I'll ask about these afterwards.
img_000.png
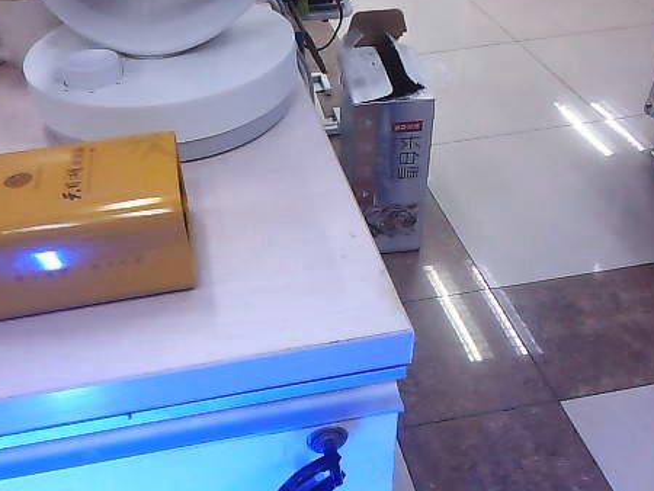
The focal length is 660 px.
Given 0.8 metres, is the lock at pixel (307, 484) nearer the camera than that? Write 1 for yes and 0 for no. 1
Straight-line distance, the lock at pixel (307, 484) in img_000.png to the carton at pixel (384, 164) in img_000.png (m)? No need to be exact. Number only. 1.09
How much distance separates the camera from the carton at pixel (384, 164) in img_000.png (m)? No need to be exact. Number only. 1.39
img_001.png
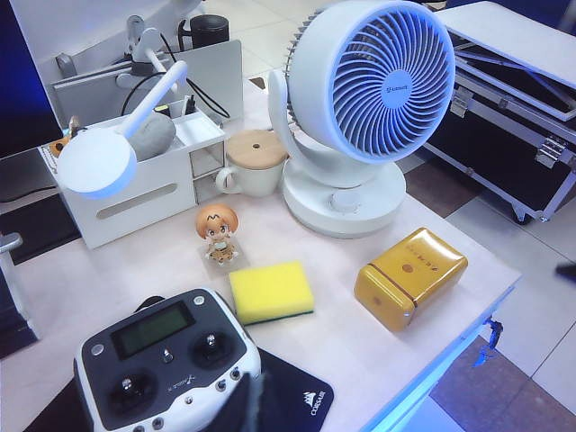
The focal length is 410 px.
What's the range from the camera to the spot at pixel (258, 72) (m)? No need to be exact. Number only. 2.52
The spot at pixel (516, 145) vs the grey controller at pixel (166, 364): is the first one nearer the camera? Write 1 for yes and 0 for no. 0
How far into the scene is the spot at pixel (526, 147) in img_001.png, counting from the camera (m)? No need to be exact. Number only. 1.64
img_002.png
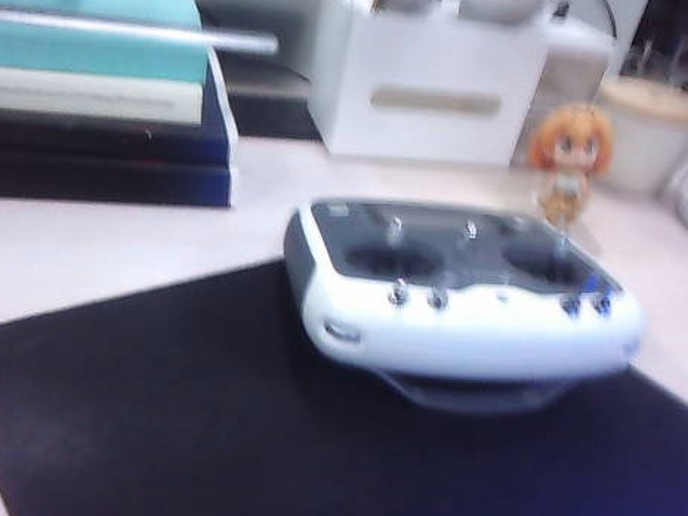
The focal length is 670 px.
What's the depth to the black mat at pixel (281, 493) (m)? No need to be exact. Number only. 0.27
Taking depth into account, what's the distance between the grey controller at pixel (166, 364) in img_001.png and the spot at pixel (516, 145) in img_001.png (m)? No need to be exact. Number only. 1.67
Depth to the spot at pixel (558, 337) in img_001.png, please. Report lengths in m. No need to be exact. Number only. 1.46
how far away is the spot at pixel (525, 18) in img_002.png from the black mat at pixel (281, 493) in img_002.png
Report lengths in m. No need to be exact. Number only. 0.46
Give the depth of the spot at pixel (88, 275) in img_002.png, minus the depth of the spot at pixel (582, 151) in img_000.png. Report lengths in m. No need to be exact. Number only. -1.49
